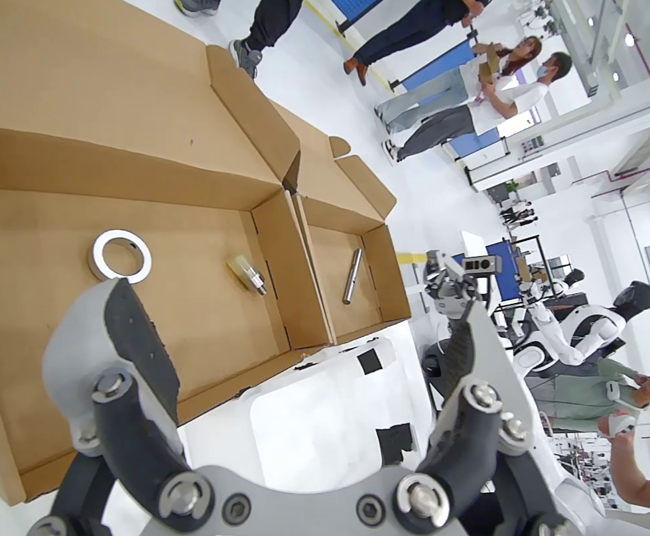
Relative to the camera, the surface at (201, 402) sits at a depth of 0.274 m.
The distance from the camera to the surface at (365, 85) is 3.236 m.
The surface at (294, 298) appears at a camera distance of 0.417 m.
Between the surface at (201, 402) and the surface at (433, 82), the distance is 3.195 m.
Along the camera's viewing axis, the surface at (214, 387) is 0.313 m out.
